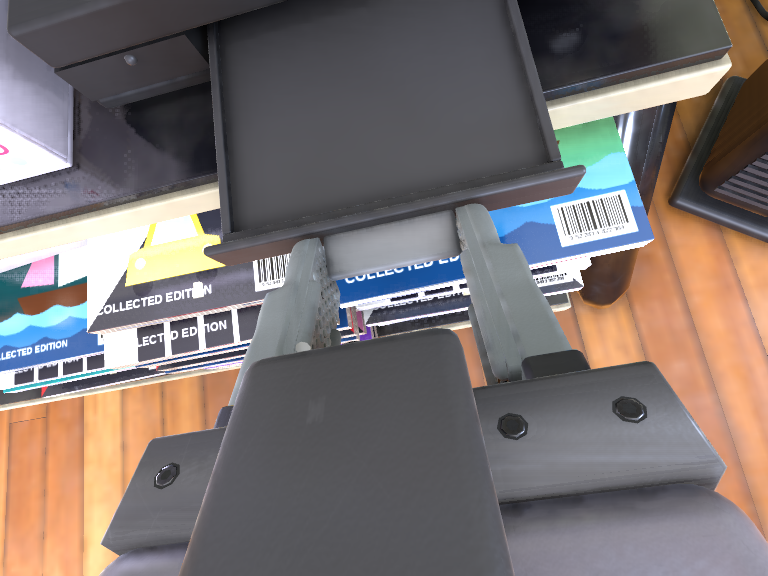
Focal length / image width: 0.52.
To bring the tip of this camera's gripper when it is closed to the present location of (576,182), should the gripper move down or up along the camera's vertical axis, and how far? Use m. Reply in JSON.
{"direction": "up", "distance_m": 0.023}

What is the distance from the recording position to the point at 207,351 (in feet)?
0.996

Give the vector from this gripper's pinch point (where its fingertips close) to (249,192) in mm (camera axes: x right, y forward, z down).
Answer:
(-59, 12, -26)

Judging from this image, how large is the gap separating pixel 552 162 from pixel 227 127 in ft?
0.440

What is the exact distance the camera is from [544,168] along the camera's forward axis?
14.7cm

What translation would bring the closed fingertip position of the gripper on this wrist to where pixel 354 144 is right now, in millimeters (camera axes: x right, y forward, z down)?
(-16, 9, -45)

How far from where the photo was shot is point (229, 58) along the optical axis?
186 millimetres

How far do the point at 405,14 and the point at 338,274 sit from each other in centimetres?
11.7

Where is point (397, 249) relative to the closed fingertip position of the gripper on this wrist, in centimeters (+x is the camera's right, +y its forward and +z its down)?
(0.1, -0.9, -0.1)

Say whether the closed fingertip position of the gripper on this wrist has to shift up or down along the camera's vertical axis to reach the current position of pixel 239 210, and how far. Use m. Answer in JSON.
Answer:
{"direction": "up", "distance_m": 0.019}

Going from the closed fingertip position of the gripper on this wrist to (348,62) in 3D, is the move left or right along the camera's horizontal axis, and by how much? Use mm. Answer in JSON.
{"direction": "left", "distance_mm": 19}

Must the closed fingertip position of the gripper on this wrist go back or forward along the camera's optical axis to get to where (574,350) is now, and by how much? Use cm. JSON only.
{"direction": "back", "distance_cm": 7.3}

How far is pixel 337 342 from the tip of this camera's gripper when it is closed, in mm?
41

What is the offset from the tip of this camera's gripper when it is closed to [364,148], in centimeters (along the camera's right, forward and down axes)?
(-1.2, 0.8, -4.3)

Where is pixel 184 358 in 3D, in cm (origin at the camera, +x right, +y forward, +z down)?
(-14.9, 30.7, 5.3)

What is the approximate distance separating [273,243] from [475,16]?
4.88 inches

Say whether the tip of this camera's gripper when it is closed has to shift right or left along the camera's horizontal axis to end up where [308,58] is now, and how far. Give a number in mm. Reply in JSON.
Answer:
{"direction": "left", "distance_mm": 36}

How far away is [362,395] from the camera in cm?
5.0

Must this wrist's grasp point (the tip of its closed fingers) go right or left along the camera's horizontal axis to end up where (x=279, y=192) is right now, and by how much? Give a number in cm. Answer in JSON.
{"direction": "left", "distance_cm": 4.6}

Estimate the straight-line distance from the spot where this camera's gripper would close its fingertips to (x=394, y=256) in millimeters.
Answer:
10
